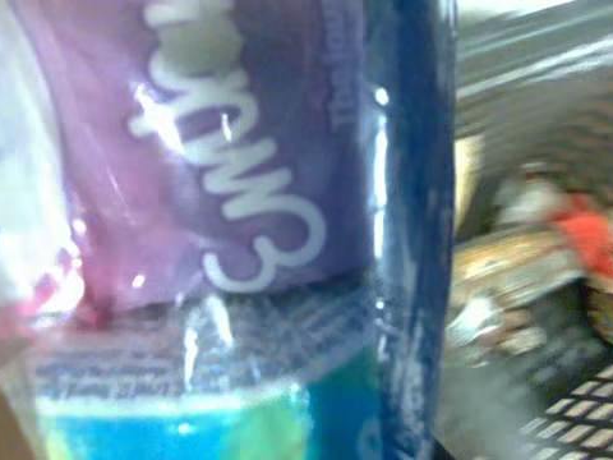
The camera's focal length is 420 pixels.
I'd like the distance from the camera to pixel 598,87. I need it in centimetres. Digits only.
41.0
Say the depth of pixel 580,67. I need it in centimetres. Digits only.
36.0
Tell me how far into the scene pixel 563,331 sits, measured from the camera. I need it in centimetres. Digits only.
46.2
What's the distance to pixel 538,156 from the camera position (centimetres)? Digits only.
47.7
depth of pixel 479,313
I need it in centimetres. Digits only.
44.3
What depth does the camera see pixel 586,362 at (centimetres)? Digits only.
45.4
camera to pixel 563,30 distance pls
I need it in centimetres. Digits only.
30.2
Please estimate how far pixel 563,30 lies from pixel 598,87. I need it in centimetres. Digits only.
14.5
